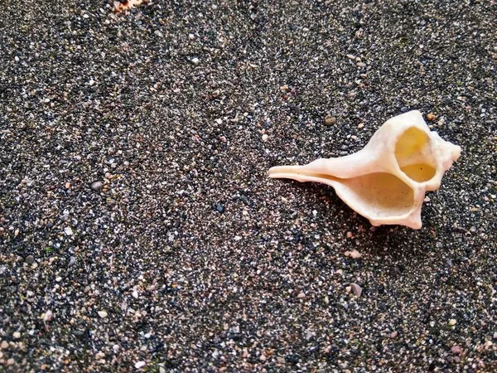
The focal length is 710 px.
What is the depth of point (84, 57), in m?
0.28
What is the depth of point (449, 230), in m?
0.25
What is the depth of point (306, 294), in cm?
24.1
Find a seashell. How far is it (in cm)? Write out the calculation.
Position in the image: (384, 171)
Opposite edges: (270, 176), (459, 155)
Span in the image = √((459 - 270)² + (176 - 155)²) = 190 px
True span ≈ 6.4 cm
Depth = focal length × true span / span in the image = 710 × 6.4 / 190 = 23.9 cm
